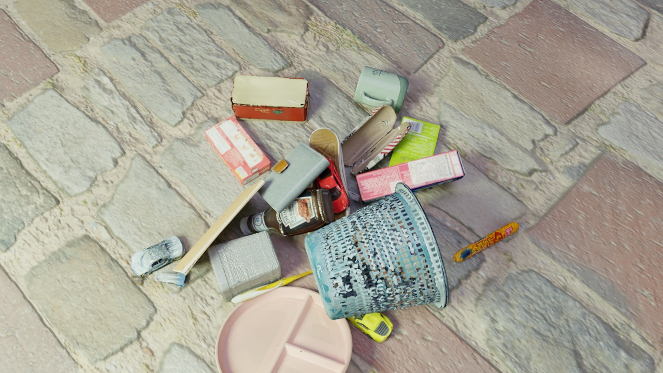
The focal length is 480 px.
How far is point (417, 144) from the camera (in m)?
1.008
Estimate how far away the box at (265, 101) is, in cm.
105.3
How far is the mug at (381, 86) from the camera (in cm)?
104.8
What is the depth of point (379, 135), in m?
0.958
